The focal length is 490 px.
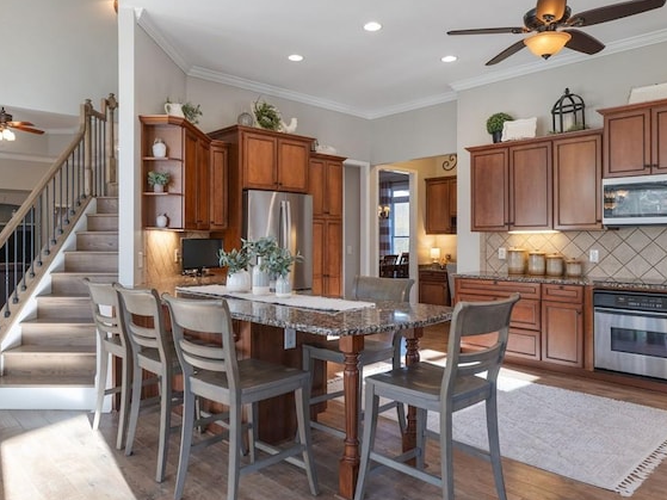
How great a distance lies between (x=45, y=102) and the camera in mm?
6683

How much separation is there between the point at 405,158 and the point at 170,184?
3824 mm

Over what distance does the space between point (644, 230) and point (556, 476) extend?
2.95m

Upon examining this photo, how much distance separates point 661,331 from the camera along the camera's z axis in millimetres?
4110

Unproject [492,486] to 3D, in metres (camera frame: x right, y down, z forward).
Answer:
(0.81, 1.21, 2.60)

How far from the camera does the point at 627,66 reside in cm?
479

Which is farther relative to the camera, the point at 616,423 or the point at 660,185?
the point at 660,185

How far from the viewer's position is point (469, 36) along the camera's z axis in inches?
179

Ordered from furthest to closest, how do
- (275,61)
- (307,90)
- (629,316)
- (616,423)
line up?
1. (307,90)
2. (275,61)
3. (629,316)
4. (616,423)

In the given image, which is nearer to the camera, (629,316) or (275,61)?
(629,316)

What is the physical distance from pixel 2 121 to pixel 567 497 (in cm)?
764

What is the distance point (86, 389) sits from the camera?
3644mm

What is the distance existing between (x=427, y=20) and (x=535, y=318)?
2922mm

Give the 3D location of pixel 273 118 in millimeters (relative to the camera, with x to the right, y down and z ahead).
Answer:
(-701, -1539, 5724)

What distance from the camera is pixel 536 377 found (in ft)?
15.1

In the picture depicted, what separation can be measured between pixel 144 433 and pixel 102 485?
67 centimetres

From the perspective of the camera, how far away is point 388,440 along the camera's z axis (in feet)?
10.3

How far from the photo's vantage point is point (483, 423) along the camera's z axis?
348 centimetres

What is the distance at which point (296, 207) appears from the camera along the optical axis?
581 cm

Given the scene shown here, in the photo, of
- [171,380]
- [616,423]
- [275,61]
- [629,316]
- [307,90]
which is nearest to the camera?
[171,380]

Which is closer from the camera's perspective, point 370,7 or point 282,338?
point 282,338

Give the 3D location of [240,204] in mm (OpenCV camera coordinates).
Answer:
(-1007, -491, 5290)

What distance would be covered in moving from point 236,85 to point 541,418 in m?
4.70
